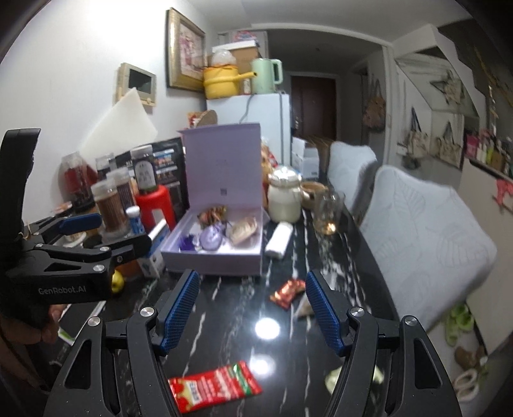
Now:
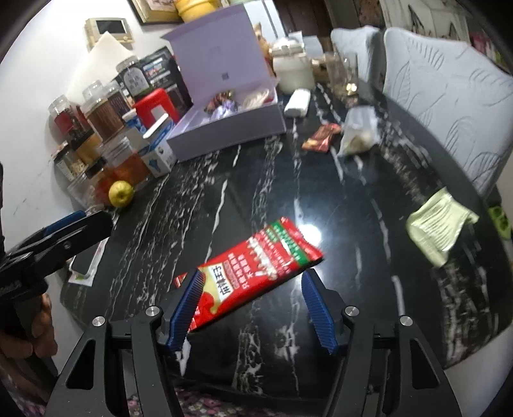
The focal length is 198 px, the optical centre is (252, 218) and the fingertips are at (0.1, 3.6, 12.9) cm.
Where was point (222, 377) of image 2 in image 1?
out of view
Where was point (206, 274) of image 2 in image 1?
[184, 385]
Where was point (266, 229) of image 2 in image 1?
[228, 366]
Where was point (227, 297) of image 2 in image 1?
[197, 403]
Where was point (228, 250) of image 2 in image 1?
[201, 373]
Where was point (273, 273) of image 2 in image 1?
[228, 395]
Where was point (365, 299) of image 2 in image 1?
out of view
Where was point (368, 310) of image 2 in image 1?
out of view
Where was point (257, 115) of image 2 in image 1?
[240, 258]
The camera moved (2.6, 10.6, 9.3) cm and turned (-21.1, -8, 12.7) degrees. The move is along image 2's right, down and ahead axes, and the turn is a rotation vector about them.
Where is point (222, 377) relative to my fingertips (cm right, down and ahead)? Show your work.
Same point in image 1: out of view, so can't triangulate
Depth: about 12.1 cm
Right of the camera: about -2.4 cm
Down from the camera: about 12.8 cm
Offset = (right, down, depth) - fingertips = (-2.4, 12.8, 12.1) - (0.1, 3.6, 12.9) = (-2.5, 9.2, -0.8) cm
Would closing now pinch that exact spot? no
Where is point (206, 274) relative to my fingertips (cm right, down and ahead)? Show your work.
Same point in image 1: (184, 385)
Lens distortion: too large to triangulate
Depth: about 17.7 cm
Right of the camera: about -4.3 cm
Down from the camera: about 5.2 cm
Offset = (right, down, depth) - fingertips = (-4.3, 5.2, 17.7) - (0.1, 3.6, 12.9) = (-4.4, 1.6, 4.8) cm
Would closing now pinch that exact spot? no
